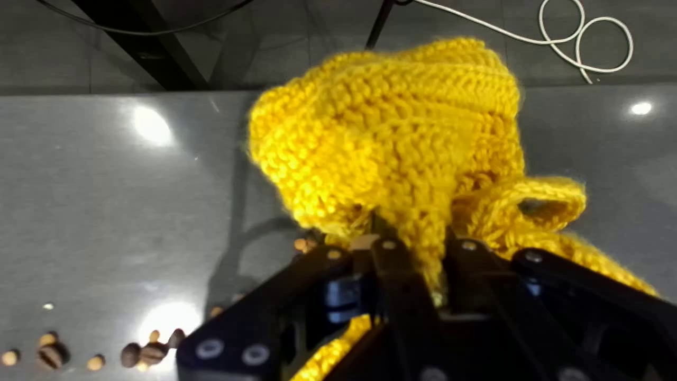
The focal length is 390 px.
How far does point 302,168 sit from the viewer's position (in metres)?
0.145

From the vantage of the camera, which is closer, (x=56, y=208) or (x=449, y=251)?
(x=449, y=251)

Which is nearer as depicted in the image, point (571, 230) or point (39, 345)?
point (39, 345)

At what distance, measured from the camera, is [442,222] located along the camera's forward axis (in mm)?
132

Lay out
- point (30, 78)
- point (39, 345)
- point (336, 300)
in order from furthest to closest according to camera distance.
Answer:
point (30, 78) → point (39, 345) → point (336, 300)

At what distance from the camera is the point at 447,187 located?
5.34 inches

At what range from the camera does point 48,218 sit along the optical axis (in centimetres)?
17.5

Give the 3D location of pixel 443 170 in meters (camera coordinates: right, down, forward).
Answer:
(0.036, -0.007, 0.135)

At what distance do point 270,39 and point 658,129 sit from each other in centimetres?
108.0

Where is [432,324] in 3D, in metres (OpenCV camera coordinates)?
(0.020, 0.029, 0.085)

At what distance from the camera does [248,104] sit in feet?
0.612

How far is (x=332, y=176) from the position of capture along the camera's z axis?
0.143m

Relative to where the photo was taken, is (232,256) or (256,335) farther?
(232,256)

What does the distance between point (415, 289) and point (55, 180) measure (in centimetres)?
16.9

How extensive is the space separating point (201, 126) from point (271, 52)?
1028 millimetres

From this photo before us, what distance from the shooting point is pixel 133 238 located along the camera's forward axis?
17.8 cm

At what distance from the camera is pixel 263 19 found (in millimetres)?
1135

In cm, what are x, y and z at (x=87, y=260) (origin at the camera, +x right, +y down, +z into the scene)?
(-11.4, 3.1, 17.5)

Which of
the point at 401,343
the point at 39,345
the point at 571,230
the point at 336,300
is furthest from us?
the point at 571,230

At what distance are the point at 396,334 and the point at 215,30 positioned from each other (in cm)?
120.7

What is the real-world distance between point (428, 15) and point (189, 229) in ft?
3.904

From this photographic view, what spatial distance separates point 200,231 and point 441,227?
4.34 inches

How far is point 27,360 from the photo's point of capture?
0.558ft
